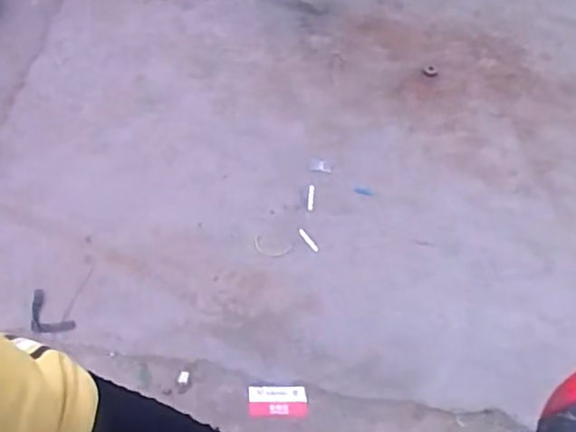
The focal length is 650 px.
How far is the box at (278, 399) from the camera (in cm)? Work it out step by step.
Edge pixels: (248, 401), (307, 401)
Physical span ≈ 9.3 cm
Span in the image = 307 - 248 = 59 px
Depth = focal length · physical span / span in the image = 650 · 9.3 / 59 = 102.5 cm
